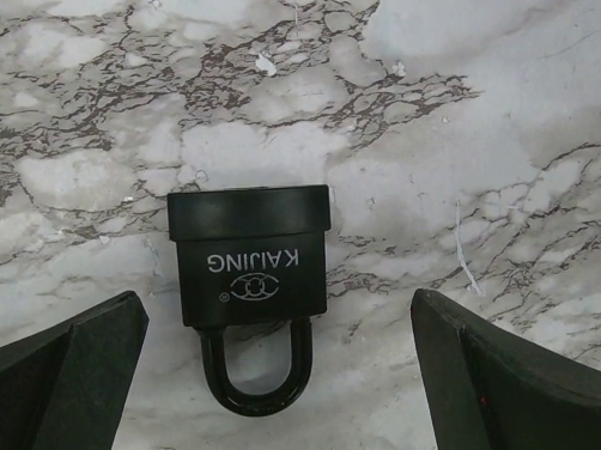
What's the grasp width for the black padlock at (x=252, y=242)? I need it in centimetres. In reality, the black padlock at (x=252, y=242) is 5.1 cm wide.
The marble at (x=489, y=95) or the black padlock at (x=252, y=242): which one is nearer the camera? Checking the marble at (x=489, y=95) against the black padlock at (x=252, y=242), the one with less depth is the black padlock.
